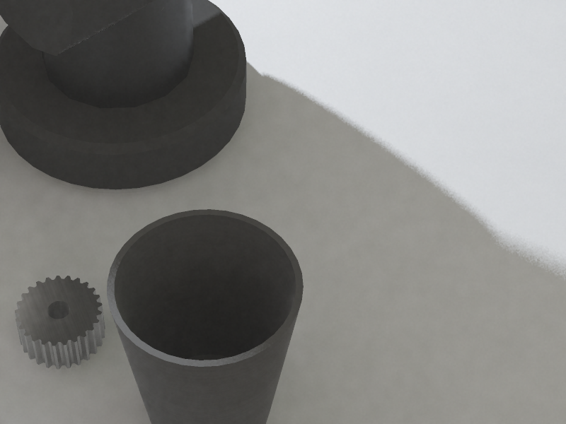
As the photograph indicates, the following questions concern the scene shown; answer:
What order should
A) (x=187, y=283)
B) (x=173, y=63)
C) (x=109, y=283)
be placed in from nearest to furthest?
(x=109, y=283) → (x=187, y=283) → (x=173, y=63)

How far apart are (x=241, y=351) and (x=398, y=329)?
80 millimetres

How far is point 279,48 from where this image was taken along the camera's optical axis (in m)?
0.784

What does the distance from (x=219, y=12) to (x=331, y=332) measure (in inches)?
7.98

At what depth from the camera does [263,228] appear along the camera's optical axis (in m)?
0.576

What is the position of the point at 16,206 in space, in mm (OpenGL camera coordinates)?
(-138, 3, -702)

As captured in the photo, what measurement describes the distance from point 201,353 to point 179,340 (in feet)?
0.054

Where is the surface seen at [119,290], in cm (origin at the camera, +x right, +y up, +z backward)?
(-6.8, -3.3, -56.5)

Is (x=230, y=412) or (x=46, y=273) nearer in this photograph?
(x=230, y=412)

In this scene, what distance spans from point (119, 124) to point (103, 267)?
0.246 ft

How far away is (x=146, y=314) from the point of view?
599 millimetres

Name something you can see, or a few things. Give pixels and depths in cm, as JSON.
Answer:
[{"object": "cup", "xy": [205, 314], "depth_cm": 62.3}]

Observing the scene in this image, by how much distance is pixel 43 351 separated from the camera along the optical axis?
0.628m

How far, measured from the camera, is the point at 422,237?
696 mm

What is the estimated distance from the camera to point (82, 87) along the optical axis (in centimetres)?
69.3

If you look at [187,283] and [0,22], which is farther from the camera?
[0,22]

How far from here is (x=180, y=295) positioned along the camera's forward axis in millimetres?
610

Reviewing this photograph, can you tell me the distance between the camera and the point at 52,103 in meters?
0.702
